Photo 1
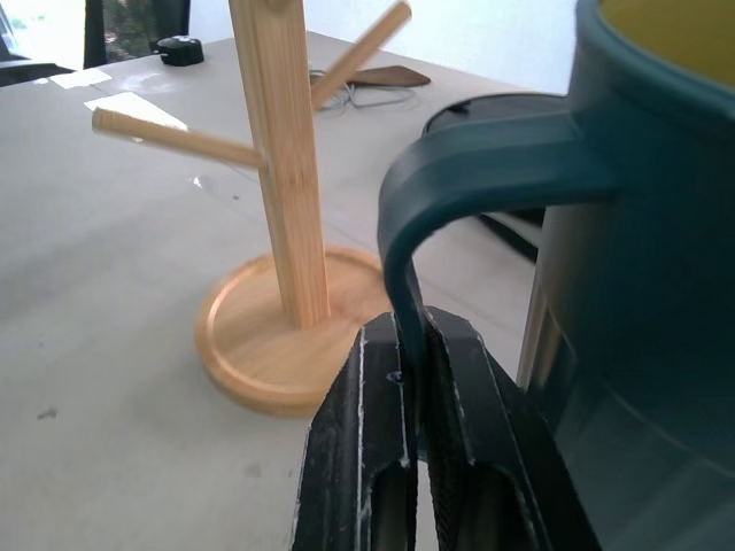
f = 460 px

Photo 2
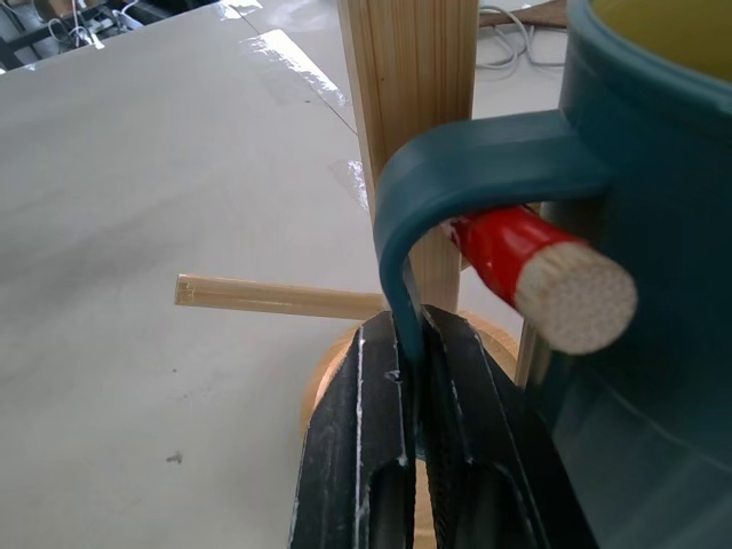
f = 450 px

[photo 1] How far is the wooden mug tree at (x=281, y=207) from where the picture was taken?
The range from the camera to the wooden mug tree at (x=281, y=207) is 20.2 cm.
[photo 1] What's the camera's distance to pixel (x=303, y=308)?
The distance between the camera and pixel (x=303, y=308) comes out to 24.5 cm.
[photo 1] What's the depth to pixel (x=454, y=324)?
From where the picture was taken, pixel (x=454, y=324) is about 8.0 cm away.
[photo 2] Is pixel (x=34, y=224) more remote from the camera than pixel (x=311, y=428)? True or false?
True
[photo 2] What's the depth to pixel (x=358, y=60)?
Seen from the camera, pixel (x=358, y=60) lies at a depth of 8.3 cm.
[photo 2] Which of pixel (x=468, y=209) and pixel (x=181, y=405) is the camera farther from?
Comparing pixel (x=468, y=209) with pixel (x=181, y=405), the object at greater depth is pixel (x=181, y=405).
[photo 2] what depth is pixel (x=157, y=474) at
The picture puts pixel (x=157, y=474) at a depth of 23.5 cm.
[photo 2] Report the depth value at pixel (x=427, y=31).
In camera coordinates, pixel (x=427, y=31) has a depth of 8.1 cm.
